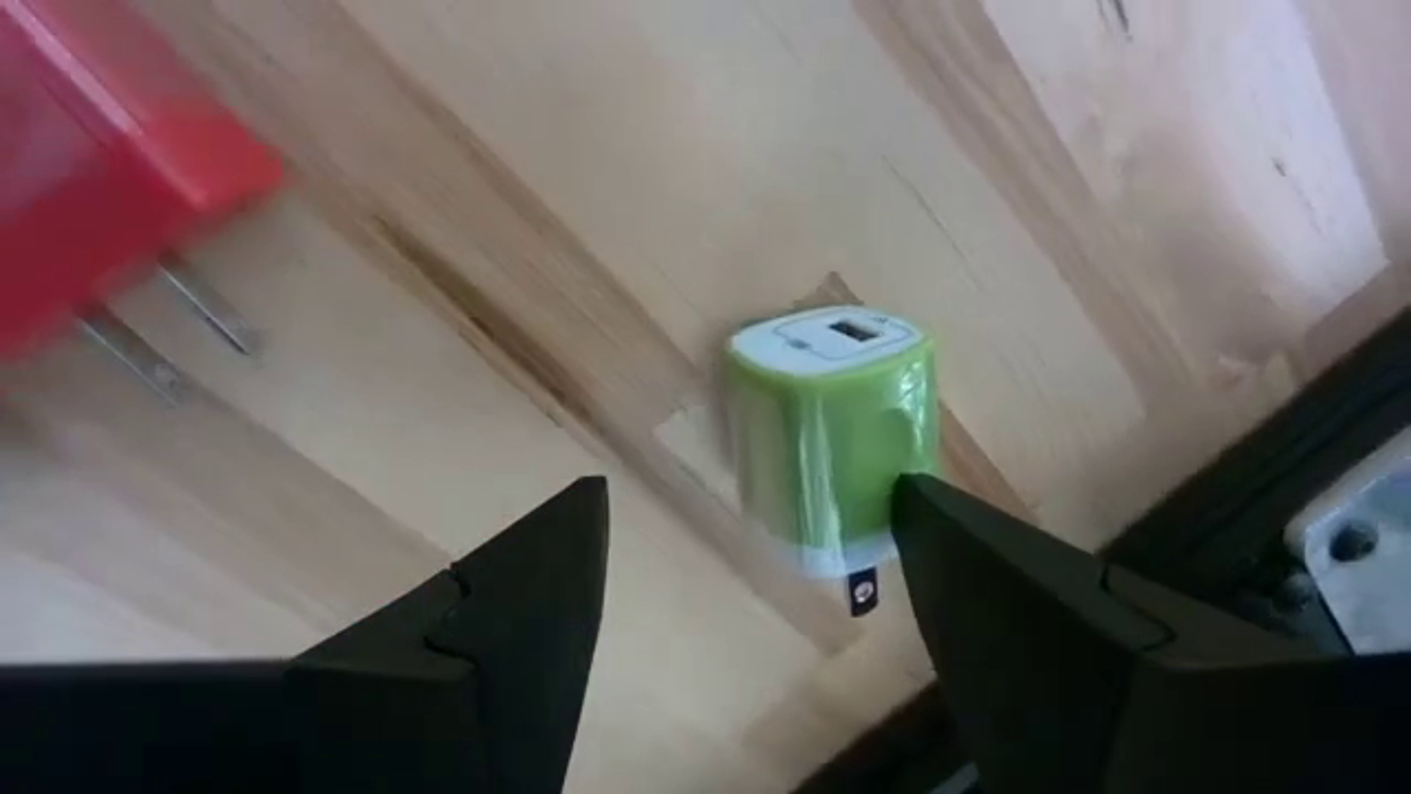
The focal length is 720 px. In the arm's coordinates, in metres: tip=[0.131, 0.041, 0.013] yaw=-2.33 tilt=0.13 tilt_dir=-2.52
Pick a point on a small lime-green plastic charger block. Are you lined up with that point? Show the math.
Small lime-green plastic charger block: at (834, 451)
Where the gripper would land: (762, 490)
Offset right in the image ~ 0.009 m
Offset up in the image ~ 0.009 m
Image right, in the arm's axes = (cos(yaw), sin(yaw)) = (cos(-2.33), sin(-2.33)) = (-0.688, -0.725)
Image up, in the arm's axes = (-sin(yaw), cos(yaw)) = (0.725, -0.688)
Move = offset right * image right + offset up * image up = 0.009 * (-0.688, -0.725) + 0.009 * (0.725, -0.688) = (0.000, -0.013) m
Target = tip + move = (0.131, 0.041) + (0.000, -0.013) = (0.131, 0.028) m
Distance to move = sqrt(0.000**2 + (-0.013)**2) = 0.013 m
Lined up (within 0.02 m)? 0.013 < 0.02, so yes
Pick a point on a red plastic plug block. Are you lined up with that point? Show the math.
Red plastic plug block: at (111, 199)
Where the gripper would land: (762, 490)
Offset right in the image ~ -0.076 m
Offset up in the image ~ 0.048 m
Image right, in the arm's axes = (cos(yaw), sin(yaw)) = (cos(-2.33), sin(-2.33)) = (-0.688, -0.725)
Image up, in the arm's axes = (-sin(yaw), cos(yaw)) = (0.725, -0.688)
Move = offset right * image right + offset up * image up = -0.076 * (-0.688, -0.725) + 0.048 * (0.725, -0.688) = (0.087, 0.022) m
Target = tip + move = (0.131, 0.041) + (0.087, 0.022) = (0.218, 0.063) m
Distance to move = sqrt(0.087**2 + 0.022**2) = 0.090 m
Lined up (within 0.02 m)? 0.090 >= 0.02, so no
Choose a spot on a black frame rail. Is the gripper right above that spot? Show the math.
Black frame rail: at (1293, 477)
Where the gripper would land: (762, 490)
Offset right in the image ~ 0.115 m
Offset up in the image ~ -0.012 m
Image right, in the arm's axes = (cos(yaw), sin(yaw)) = (cos(-2.33), sin(-2.33)) = (-0.688, -0.725)
Image up, in the arm's axes = (-sin(yaw), cos(yaw)) = (0.725, -0.688)
Move = offset right * image right + offset up * image up = 0.115 * (-0.688, -0.725) + (-0.012) * (0.725, -0.688) = (-0.088, -0.075) m
Target = tip + move = (0.131, 0.041) + (-0.088, -0.075) = (0.043, -0.034) m
Distance to move = sqrt((-0.088)**2 + (-0.075)**2) = 0.116 m
Lined up (within 0.02 m)? 0.116 >= 0.02, so no
